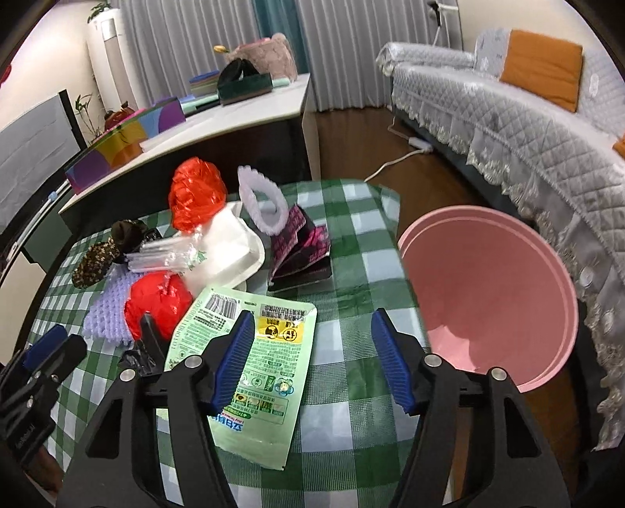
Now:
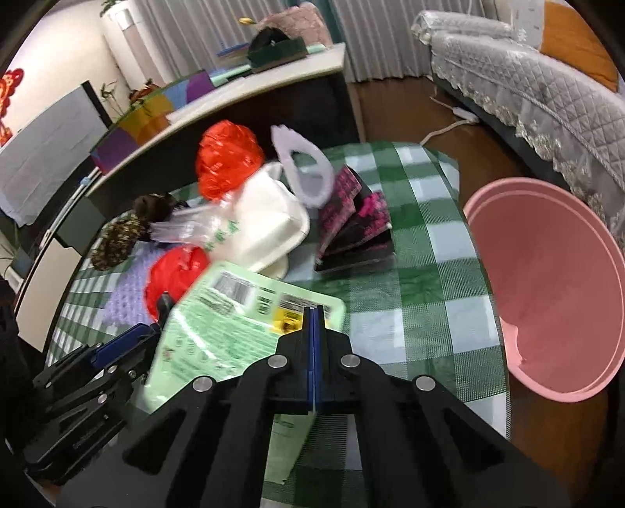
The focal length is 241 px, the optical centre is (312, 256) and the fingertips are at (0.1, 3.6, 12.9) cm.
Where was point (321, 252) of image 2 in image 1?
[272, 276]
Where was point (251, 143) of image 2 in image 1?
[217, 181]
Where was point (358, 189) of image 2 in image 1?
[303, 225]
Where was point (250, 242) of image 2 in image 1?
[216, 270]
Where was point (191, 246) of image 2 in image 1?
[170, 273]
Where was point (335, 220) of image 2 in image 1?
[285, 250]
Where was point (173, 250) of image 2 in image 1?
[150, 274]
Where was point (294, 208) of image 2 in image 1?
[253, 242]
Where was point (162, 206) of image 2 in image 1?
[137, 233]
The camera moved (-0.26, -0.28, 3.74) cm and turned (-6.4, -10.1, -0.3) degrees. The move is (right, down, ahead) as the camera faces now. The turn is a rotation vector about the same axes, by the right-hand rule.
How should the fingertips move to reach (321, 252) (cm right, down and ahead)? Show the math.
In image 1: (272, 276)
Lens distortion: small
Corrected for the turn = (272, 276) rotated by (6.4, 10.1, 0.3) degrees = (315, 249)
Shift in x = 315 - 321 = -6 px, too small to triangulate
Depth ~ 14.9 cm
Right of the camera = (x - centre x) * depth / focal length = (321 - 312) * 14.9 / 241 = 0.6 cm
Down from the camera = (y - centre y) * depth / focal length = (252 - 256) * 14.9 / 241 = -0.2 cm
From the fingertips = (right, down, depth) - fingertips = (0.6, -0.2, 14.9) - (0.1, 3.6, 12.9) = (0.5, -3.8, 2.0) cm
Between the fingers? no
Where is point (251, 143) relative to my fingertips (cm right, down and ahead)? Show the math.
In image 1: (217, 181)
Lens distortion: too large to triangulate
Depth ~ 22.2 cm
Right of the camera ~ -6.3 cm
Down from the camera ~ -11.6 cm
From the fingertips = (right, down, depth) - fingertips = (-6.3, -11.6, 22.2) - (0.1, 3.6, 12.9) = (-6.4, -15.2, 9.3) cm
Between the fingers? no
